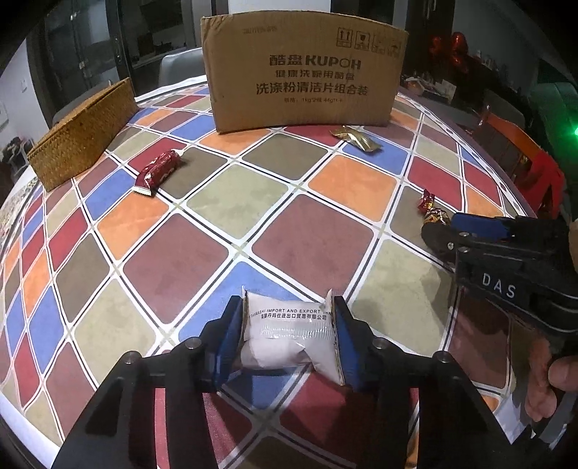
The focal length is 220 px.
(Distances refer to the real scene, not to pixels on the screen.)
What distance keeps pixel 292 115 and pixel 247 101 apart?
56mm

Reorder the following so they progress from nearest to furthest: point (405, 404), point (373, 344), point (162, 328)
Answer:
point (405, 404) < point (373, 344) < point (162, 328)

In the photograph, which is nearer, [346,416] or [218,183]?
[346,416]

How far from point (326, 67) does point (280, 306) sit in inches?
9.57

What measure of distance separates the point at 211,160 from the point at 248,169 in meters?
0.047

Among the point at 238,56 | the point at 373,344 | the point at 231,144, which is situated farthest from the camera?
the point at 231,144

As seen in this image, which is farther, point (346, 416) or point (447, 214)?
point (447, 214)

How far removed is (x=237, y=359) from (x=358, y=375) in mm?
57

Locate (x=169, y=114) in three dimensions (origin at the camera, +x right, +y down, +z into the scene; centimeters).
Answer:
(-21.1, -23.7, 30.9)

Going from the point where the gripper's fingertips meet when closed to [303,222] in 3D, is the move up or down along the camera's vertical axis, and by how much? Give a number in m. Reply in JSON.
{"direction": "up", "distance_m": 0.052}

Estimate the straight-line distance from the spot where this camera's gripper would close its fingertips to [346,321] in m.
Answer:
0.048

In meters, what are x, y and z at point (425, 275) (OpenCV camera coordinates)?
(0.100, 0.022, 0.137)

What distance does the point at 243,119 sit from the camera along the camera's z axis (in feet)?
0.754

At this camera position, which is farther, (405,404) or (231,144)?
(231,144)

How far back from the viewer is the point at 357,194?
18.0 cm

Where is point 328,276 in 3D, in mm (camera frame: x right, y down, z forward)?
(27, 20, 138)

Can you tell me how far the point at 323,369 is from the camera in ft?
0.305

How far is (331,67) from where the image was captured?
183mm

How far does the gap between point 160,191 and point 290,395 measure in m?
0.202

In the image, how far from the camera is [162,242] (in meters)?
0.153

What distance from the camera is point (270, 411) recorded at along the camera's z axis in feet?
0.306

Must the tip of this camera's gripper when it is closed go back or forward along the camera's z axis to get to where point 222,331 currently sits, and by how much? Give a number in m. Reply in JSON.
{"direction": "back", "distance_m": 0.047}

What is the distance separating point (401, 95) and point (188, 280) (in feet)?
1.880

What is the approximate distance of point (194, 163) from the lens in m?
0.209

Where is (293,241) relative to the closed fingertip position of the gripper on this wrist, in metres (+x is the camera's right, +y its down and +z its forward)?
(0.005, -0.037, 0.022)

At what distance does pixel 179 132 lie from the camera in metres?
0.258

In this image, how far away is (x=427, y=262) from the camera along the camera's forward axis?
0.143m
